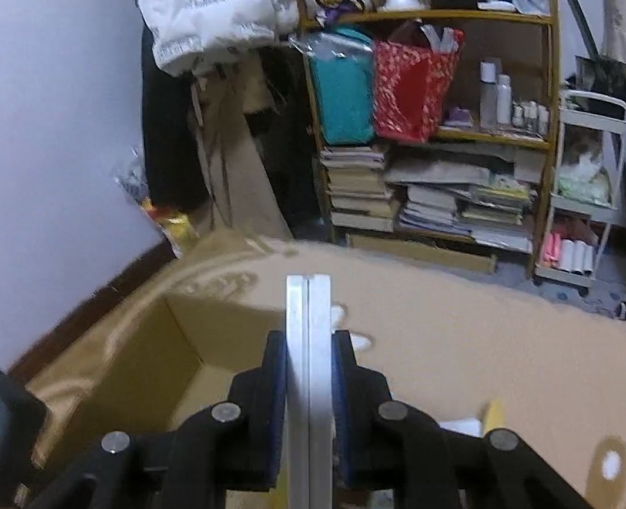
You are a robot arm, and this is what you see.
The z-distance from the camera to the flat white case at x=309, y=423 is four inches.
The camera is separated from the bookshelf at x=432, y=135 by thirty-five inches.
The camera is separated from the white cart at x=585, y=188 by twenty-nine inches.
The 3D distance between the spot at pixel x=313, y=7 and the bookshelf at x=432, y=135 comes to nineteen inches.
